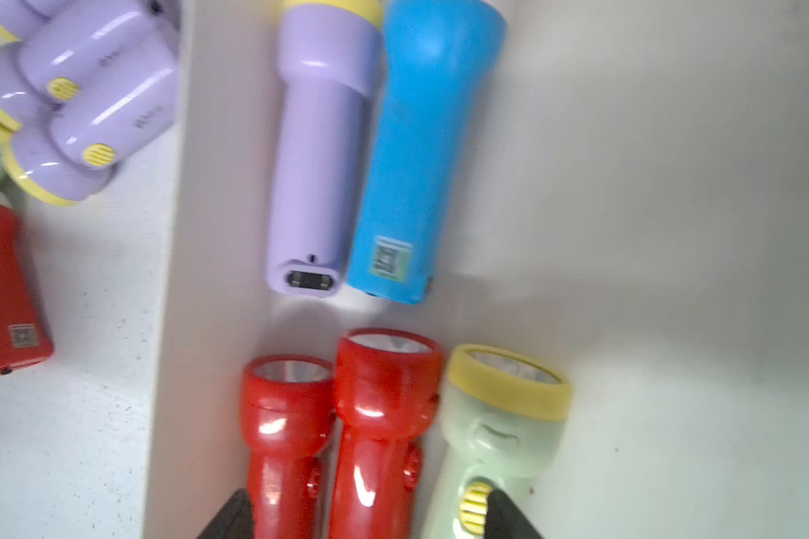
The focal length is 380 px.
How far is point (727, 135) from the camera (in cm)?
14.1
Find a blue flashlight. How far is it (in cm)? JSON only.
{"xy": [445, 27], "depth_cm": 13.2}
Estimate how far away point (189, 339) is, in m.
0.15
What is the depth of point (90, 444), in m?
0.26
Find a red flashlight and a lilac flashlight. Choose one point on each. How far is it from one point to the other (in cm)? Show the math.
Red flashlight: pixel (287, 404), depth ≈ 15.8 cm
Lilac flashlight: pixel (332, 18), depth ≈ 14.8 cm
Difference in the image plane ≈ 14.5 cm
Depth difference = 15.8 - 14.8 = 1.0 cm
Total distance = √(difference in the image plane² + depth difference²) = √(14.5² + 1.0²) = 14.5 cm
